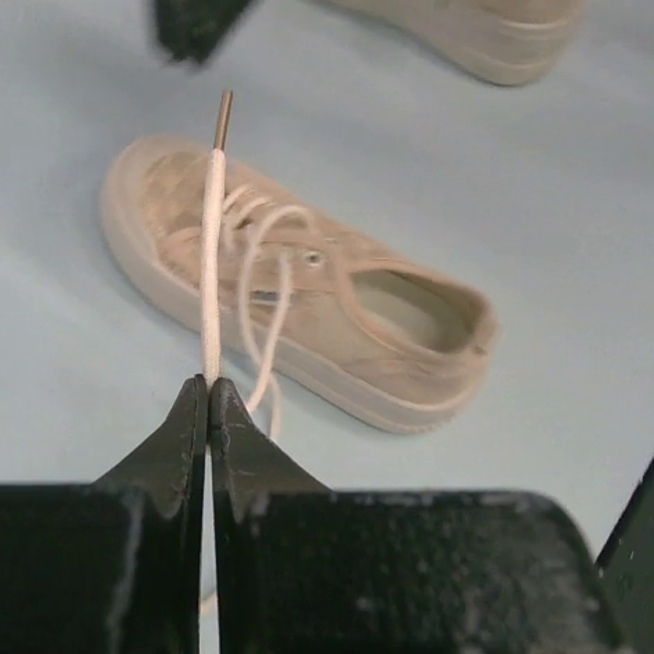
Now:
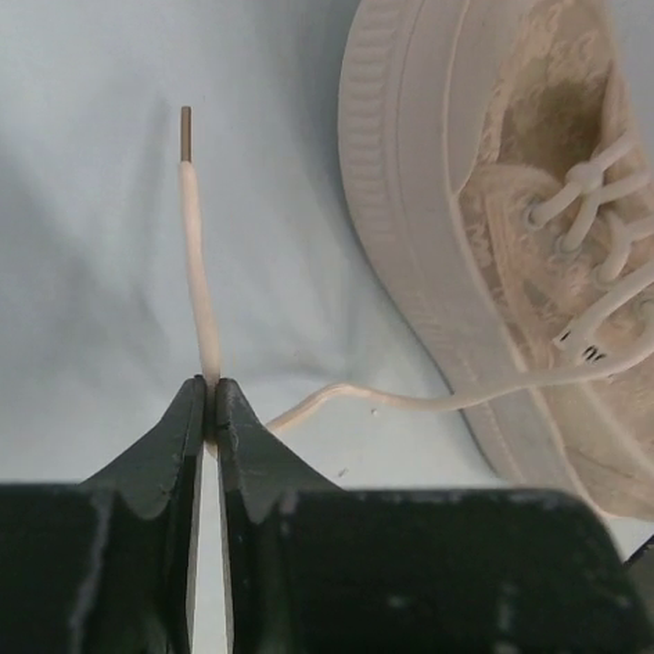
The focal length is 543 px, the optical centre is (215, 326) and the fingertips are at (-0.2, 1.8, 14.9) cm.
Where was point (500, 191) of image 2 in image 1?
[176, 246]
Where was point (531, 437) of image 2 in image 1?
[321, 370]
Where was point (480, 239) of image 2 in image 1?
[181, 273]
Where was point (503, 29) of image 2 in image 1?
[132, 187]
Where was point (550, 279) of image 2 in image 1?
[233, 270]
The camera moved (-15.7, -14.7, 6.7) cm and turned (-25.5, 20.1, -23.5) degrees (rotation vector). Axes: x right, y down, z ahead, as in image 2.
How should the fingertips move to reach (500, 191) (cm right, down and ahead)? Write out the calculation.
Same point in image 1: (176, 246)
Lens distortion: small
With the camera's turn undone = (176, 246) rotated by (25.5, -20.1, 23.5) degrees = (52, -115)
Disparity in x = 52 - 500 = -448 px
Pixels from centre = 52 - 215 = -163 px
Depth = (focal length * move right - pixels from centre * move ahead) / disparity = (543 * (-15.7) - (-163) * 6.7) / (-448) = (-8525.1 - (-1092.1)) / (-448) = -7433 / (-448) = 16.6 cm
Right of the camera = (x - centre x) * depth / focal length = (500 - 215) * 16.6 / 543 = 8.7 cm
Down from the camera = (y - centre y) * depth / focal length = (191 - 326) * 16.6 / 543 = -4.1 cm
From the fingertips = (right, down, depth) - fingertips = (8.7, -4.1, 16.6) - (-0.2, 1.8, 14.9) = (8.9, -5.9, 1.7) cm
Is that point where the fingertips would close? no
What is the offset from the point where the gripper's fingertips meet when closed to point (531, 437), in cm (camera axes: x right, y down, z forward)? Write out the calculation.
Same point in image 1: (321, 370)
Lens distortion: small
With the camera's turn undone = (321, 370) rotated by (25.5, -20.1, 23.5) degrees = (156, 125)
Disparity in x = 156 - 531 = -375 px
Pixels from centre = 156 - 215 = -59 px
Depth = (focal length * move right - pixels from centre * move ahead) / disparity = (543 * (-15.7) - (-59) * 6.7) / (-375) = (-8525.1 - (-395.3)) / (-375) = -8129.8 / (-375) = 21.7 cm
Right of the camera ~ 12.8 cm
Down from the camera ~ 4.5 cm
From the fingertips = (right, down, depth) - fingertips = (12.8, 4.5, 21.7) - (-0.2, 1.8, 14.9) = (13.0, 2.7, 6.8) cm
Is that point where the fingertips would close? no
